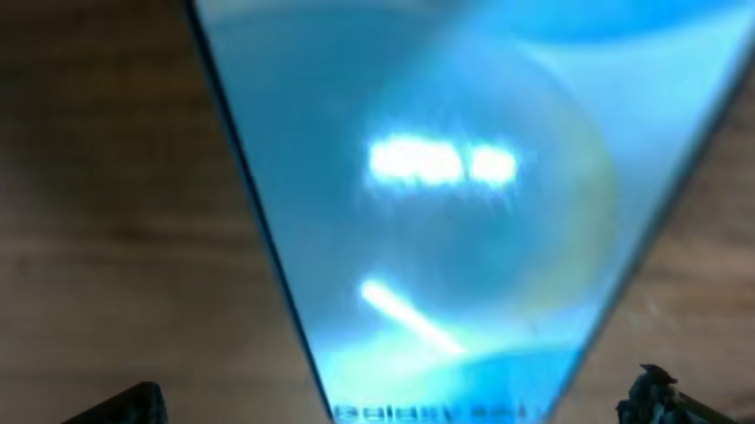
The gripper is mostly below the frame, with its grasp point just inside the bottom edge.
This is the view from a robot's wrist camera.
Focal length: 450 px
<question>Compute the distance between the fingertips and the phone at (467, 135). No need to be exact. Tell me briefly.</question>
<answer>58 millimetres in a straight line.</answer>
